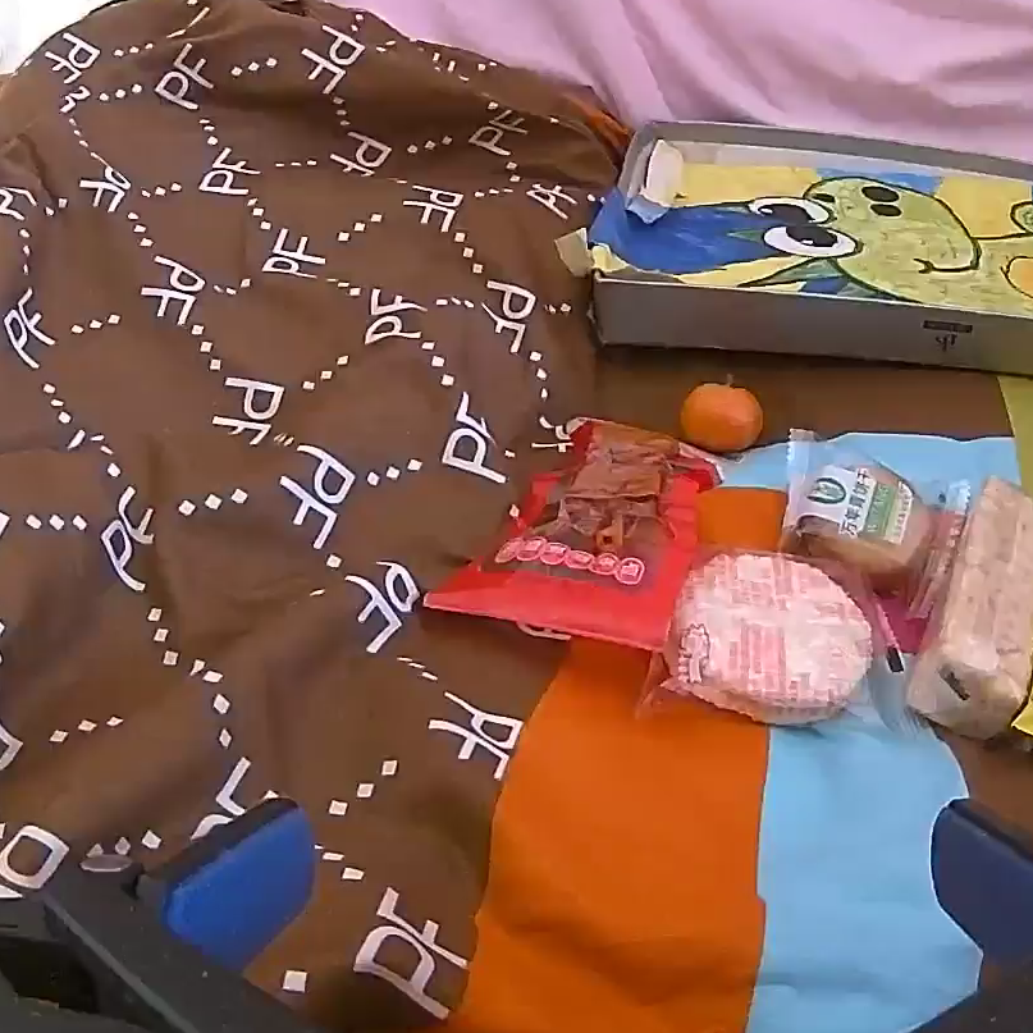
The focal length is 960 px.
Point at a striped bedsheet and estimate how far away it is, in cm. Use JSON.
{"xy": [625, 848], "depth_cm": 24.2}
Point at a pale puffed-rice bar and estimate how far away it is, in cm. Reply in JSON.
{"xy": [990, 604], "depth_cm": 31.3}
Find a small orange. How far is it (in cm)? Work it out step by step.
Location: (722, 414)
Endpoints: (677, 418), (764, 418)
Apparent span = 764 - 677 = 87 px
Real span: about 3.8 cm
Distance from the camera = focal length * real span / apparent span = 960 * 3.8 / 87 = 41.9 cm
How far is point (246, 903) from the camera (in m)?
0.109
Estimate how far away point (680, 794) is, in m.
0.270
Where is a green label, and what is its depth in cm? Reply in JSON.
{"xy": [860, 515], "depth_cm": 35.5}
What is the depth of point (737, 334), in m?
0.439
